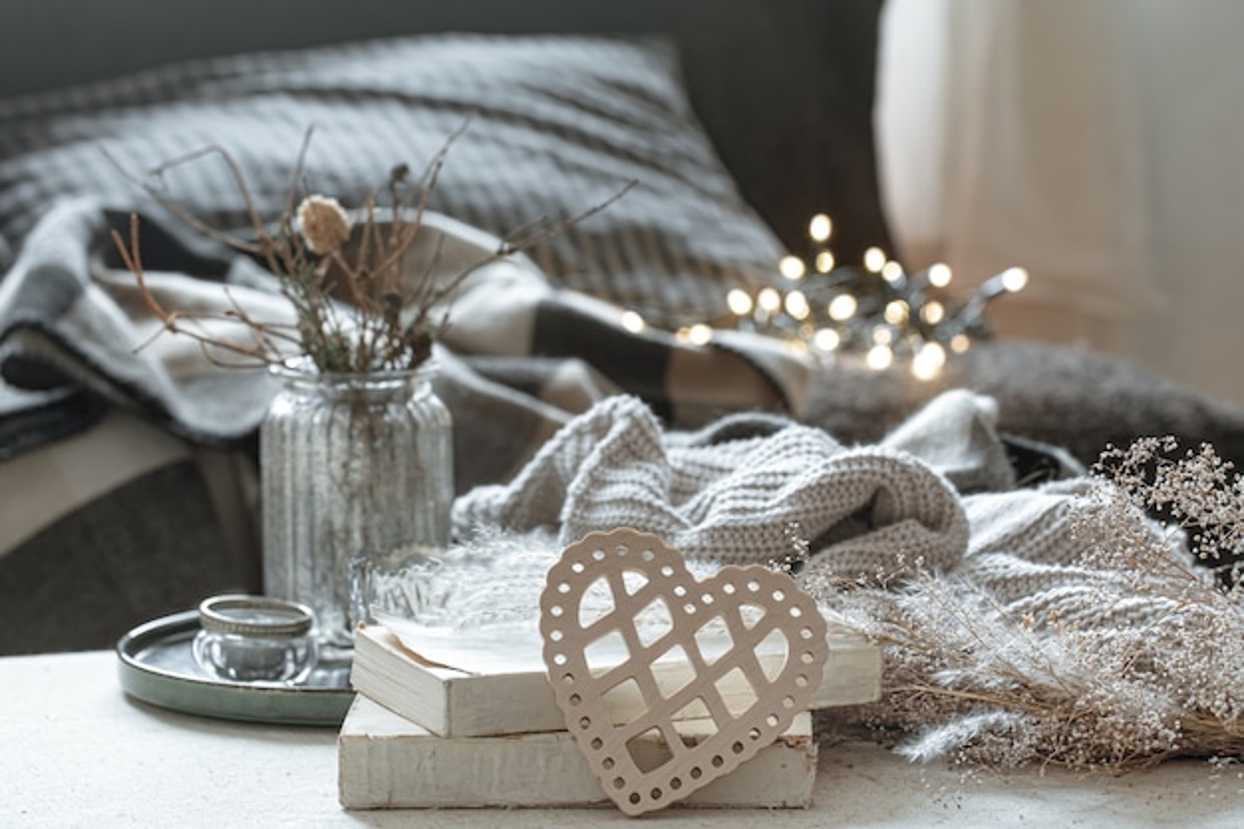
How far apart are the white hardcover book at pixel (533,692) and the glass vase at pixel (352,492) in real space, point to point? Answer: 0.29 m.
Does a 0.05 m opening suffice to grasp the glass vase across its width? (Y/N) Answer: N.
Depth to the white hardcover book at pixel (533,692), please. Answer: 1.19 m.
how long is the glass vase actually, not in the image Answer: 0.15 m.
